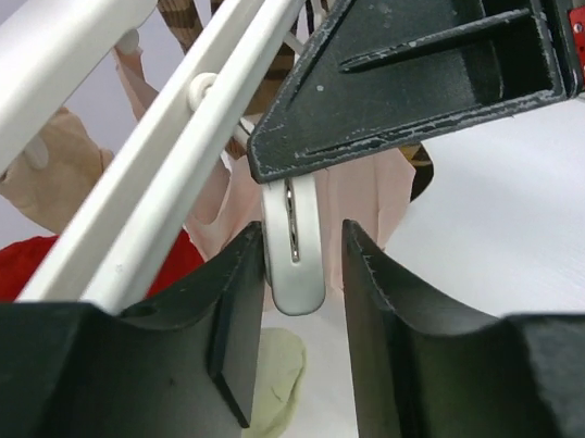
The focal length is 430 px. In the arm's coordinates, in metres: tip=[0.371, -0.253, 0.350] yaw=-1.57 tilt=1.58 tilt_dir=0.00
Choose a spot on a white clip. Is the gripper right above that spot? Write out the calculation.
White clip: pixel (288, 199)
Spot straight below the gripper: (375, 424)
Error right in the picture ≈ 0.003 m
Error up in the picture ≈ -0.011 m, after correcting for the viewing angle (in raw pixels, the point is above the landing spot)
Picture right, in the arm's axes = (cos(yaw), sin(yaw)) = (cos(-1.57), sin(-1.57)) = (0.001, -1.000)
Picture up, in the arm's axes = (-sin(yaw), cos(yaw)) = (1.000, 0.001)
Move = error right * picture right + error up * picture up = 0.003 * (0.001, -1.000) + (-0.011) * (1.000, 0.001) = (-0.011, -0.003) m
New position = tip + move = (0.371, -0.253) + (-0.011, -0.003) = (0.360, -0.256) m
Distance to move = sqrt((-0.011)^2 + (-0.003)^2) = 0.011 m
Lined up (within 0.02 m)? 0.011 < 0.02, so yes
